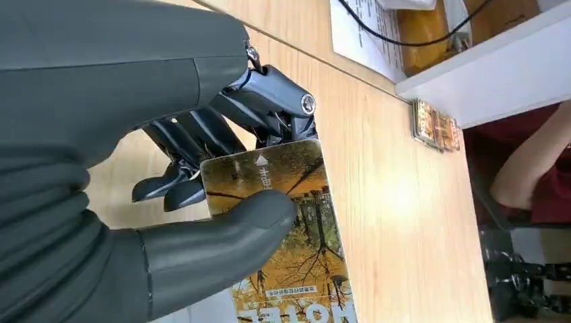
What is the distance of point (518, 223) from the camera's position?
687mm

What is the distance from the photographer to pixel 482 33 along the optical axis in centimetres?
38.5

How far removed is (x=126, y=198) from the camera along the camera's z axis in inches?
7.57

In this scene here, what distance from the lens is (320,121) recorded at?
312 mm

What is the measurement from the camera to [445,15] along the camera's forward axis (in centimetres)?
41.2

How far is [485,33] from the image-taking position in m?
0.383
